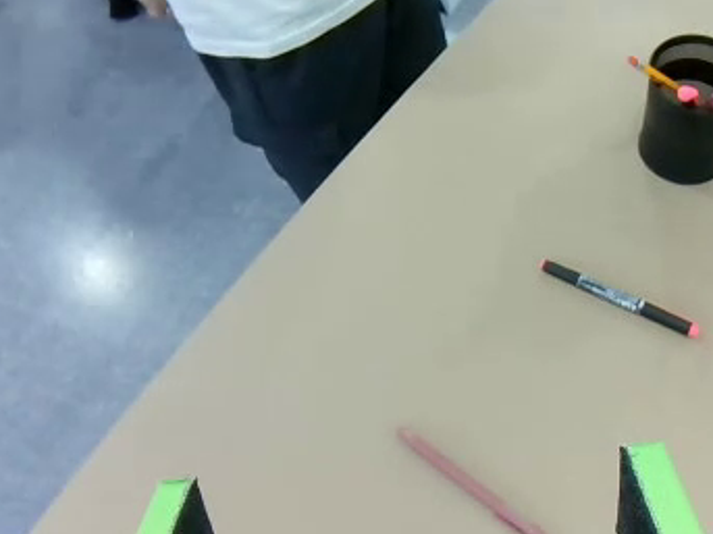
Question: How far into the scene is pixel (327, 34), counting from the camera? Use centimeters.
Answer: 91.1 centimeters

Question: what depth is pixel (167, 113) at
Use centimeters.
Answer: 208.7 centimeters

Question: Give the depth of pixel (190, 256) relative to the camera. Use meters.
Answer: 1.833 meters

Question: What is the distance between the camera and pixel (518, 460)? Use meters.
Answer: 0.528 meters

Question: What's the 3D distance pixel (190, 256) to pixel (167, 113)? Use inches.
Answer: 19.8 inches

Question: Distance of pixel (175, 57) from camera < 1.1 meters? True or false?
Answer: false

